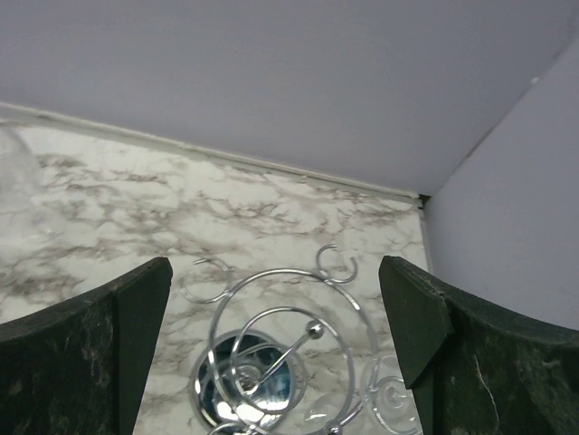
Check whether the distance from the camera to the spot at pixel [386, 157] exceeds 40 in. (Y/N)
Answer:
N
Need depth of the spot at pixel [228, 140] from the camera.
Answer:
approximately 28.5 in
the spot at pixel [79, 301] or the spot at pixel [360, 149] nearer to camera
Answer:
the spot at pixel [79, 301]
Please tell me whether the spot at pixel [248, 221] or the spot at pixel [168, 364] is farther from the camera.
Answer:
the spot at pixel [248, 221]
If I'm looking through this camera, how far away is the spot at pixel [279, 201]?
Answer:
approximately 27.6 in
